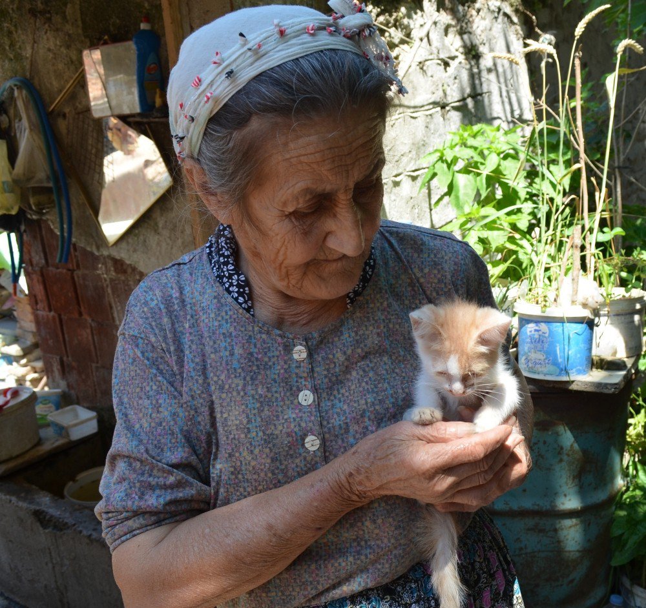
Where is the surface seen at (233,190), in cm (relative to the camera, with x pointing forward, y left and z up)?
(131, 19, 24)

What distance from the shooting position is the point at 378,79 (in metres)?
1.28

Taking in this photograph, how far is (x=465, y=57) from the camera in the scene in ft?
12.8

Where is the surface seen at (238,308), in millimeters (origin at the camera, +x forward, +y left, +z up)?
(1472, 201, -12)

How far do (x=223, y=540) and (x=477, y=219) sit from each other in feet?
8.09

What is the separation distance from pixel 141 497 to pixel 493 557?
0.92 metres

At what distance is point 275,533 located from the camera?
1.30 meters

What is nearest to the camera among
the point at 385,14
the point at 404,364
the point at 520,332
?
the point at 404,364

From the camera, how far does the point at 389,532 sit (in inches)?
55.4

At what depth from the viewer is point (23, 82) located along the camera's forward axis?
3873 mm

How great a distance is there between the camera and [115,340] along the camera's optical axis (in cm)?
411

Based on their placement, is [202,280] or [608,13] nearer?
[202,280]

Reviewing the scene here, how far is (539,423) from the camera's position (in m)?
2.87

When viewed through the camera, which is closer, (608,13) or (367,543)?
(367,543)

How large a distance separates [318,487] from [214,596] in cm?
34

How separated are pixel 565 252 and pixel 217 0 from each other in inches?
75.7

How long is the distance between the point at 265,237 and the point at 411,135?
8.41 ft

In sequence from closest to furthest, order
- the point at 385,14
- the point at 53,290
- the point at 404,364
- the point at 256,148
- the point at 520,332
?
the point at 256,148 → the point at 404,364 → the point at 520,332 → the point at 385,14 → the point at 53,290

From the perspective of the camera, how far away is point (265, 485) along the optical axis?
1.41 metres

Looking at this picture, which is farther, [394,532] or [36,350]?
[36,350]

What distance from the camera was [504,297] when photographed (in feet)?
10.0

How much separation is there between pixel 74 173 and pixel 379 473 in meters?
3.34

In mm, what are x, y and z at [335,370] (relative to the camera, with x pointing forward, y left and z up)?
(1449, -30, -155)
